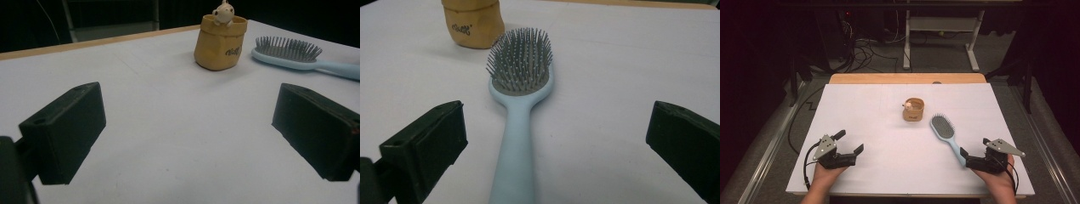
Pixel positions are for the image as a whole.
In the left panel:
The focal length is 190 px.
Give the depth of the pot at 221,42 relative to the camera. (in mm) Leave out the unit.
288

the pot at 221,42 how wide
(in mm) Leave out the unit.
76

